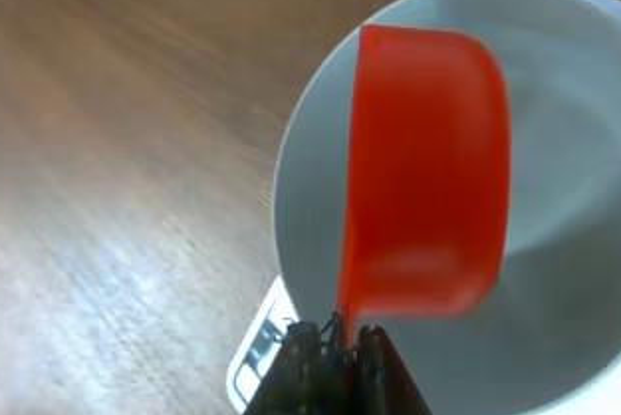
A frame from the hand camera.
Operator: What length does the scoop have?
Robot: The estimate for the length of the scoop is 48 mm.
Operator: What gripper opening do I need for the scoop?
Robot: To fit around the scoop, the fingers should spread 26 mm.
